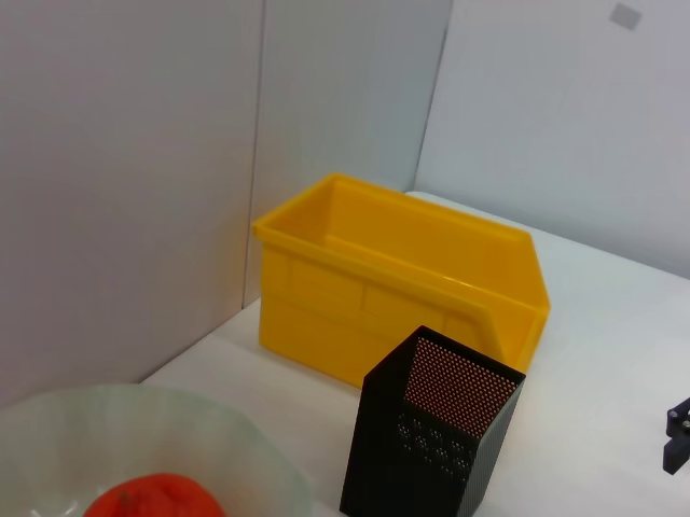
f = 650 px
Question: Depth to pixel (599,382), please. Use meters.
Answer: 0.580 m

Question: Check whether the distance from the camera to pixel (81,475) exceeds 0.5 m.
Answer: no

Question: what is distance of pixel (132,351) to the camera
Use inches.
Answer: 18.7 in

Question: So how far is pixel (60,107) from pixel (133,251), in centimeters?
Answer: 11.8 cm

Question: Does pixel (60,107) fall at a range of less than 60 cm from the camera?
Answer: yes

